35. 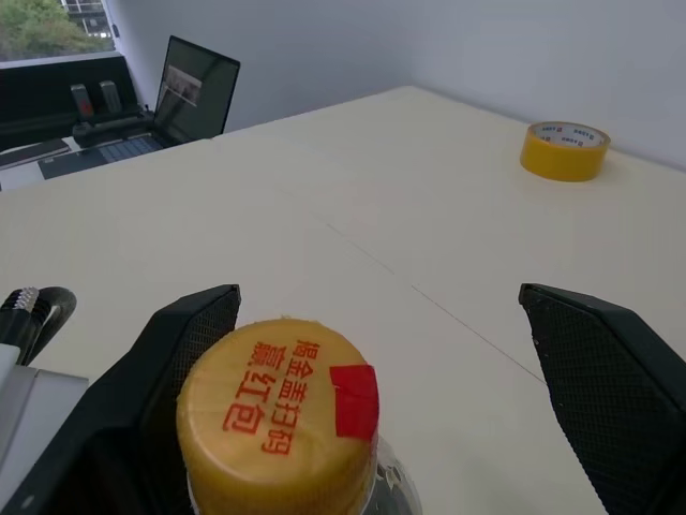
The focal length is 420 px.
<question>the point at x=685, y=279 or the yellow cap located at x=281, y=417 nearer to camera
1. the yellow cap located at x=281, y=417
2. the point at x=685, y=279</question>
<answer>1</answer>
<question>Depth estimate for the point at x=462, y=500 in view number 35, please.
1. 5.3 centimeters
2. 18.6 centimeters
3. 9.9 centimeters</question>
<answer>2</answer>
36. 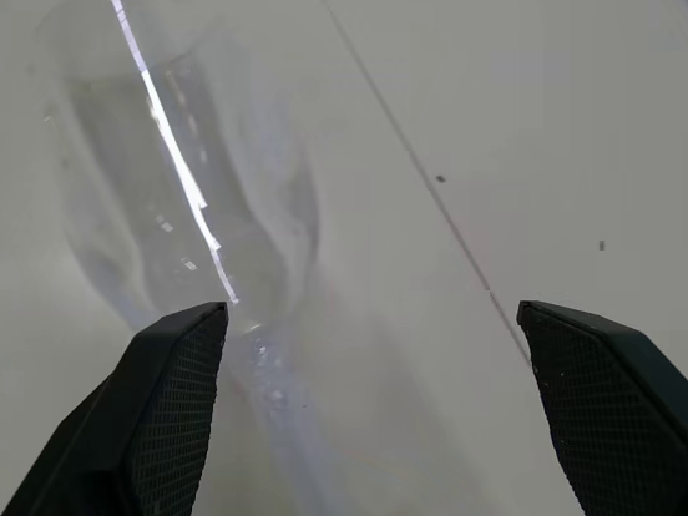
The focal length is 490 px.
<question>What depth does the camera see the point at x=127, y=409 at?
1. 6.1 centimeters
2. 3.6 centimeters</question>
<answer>1</answer>
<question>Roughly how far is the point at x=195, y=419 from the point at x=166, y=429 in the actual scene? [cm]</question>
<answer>1.3 centimeters</answer>
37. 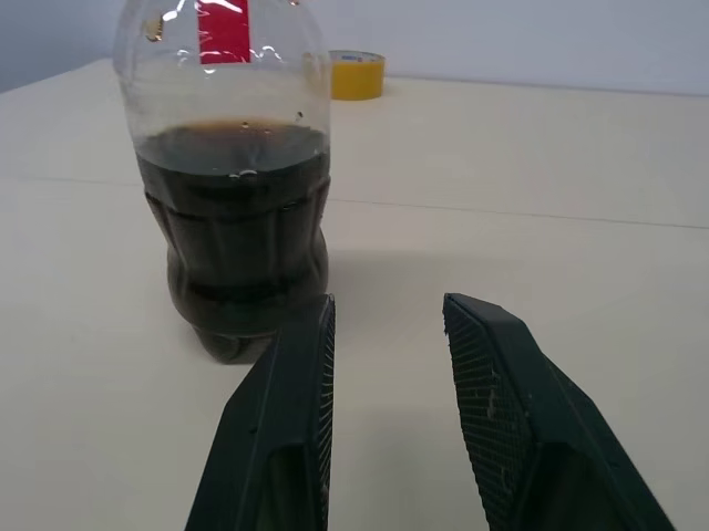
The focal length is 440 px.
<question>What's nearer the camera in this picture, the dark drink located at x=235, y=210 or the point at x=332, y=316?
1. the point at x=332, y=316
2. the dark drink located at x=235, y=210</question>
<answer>1</answer>
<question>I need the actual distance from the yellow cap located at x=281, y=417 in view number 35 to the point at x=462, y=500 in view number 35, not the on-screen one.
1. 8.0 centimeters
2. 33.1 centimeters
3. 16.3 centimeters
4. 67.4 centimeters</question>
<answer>3</answer>
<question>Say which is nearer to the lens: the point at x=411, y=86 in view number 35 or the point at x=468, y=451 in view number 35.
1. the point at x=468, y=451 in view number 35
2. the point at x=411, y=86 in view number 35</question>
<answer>1</answer>
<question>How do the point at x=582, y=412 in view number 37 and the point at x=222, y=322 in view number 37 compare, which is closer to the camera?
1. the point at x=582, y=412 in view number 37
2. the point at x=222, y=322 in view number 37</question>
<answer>1</answer>
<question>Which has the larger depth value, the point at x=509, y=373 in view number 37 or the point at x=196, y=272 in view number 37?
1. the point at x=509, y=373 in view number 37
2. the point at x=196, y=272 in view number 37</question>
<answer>2</answer>
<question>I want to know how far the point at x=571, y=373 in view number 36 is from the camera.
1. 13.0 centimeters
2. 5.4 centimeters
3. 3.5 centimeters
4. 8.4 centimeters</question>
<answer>4</answer>
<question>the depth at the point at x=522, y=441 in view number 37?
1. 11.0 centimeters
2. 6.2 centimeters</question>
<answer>2</answer>
